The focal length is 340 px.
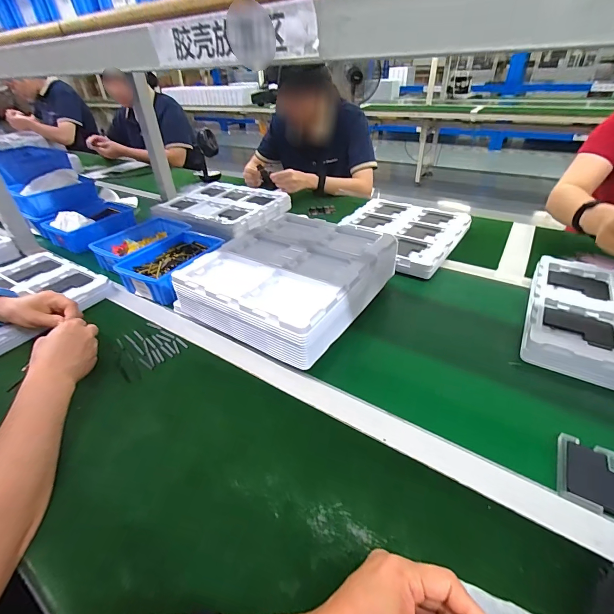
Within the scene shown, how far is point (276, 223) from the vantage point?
0.708 m

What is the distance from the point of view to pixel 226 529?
0.341 meters

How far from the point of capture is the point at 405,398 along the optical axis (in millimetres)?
584

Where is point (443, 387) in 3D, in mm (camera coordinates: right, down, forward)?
(228, 133, 572)

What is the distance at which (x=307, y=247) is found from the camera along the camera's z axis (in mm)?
623

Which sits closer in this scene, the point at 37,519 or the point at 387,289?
the point at 37,519

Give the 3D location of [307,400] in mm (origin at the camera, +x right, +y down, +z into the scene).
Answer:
(0, 128, 467)

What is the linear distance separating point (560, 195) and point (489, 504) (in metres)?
0.732

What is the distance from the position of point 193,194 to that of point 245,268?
0.586 meters

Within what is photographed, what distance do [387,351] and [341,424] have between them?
21.1 centimetres

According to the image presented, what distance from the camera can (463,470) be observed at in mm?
382

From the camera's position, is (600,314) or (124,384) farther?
(600,314)

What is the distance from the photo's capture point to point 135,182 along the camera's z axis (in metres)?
1.303

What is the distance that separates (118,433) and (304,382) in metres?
0.251

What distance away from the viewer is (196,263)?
58.7 centimetres

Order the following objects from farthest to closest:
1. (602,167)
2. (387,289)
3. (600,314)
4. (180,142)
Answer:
(180,142) → (602,167) → (387,289) → (600,314)

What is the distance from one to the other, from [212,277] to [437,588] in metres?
0.468

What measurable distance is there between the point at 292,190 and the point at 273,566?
91.1 centimetres

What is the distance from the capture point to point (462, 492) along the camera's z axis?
0.365 m

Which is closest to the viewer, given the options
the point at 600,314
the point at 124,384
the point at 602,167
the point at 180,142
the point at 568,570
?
the point at 568,570

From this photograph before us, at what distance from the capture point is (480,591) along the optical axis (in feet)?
0.984

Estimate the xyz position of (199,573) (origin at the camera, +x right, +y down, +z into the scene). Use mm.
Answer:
(-99, 245, 315)

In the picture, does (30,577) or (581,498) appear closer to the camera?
(30,577)
